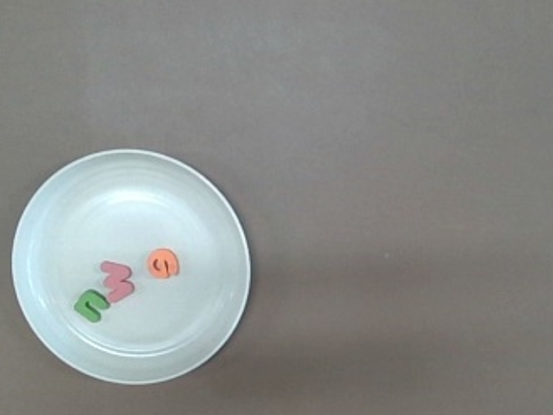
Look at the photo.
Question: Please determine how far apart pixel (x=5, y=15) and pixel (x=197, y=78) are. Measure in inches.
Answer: 6

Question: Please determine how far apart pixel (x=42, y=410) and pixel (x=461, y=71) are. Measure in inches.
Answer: 18

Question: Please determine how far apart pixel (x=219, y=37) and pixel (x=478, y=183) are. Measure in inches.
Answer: 10

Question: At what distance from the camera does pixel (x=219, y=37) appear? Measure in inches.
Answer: 21

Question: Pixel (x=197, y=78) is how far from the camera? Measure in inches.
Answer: 21

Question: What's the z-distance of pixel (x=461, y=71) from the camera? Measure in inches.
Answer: 22

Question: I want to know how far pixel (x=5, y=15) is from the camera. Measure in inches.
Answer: 21

